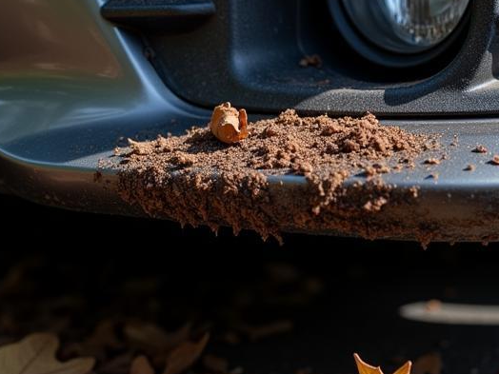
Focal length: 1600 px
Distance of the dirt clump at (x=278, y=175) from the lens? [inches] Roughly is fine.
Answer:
about 30 in
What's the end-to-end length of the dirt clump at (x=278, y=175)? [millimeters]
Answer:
about 156 mm
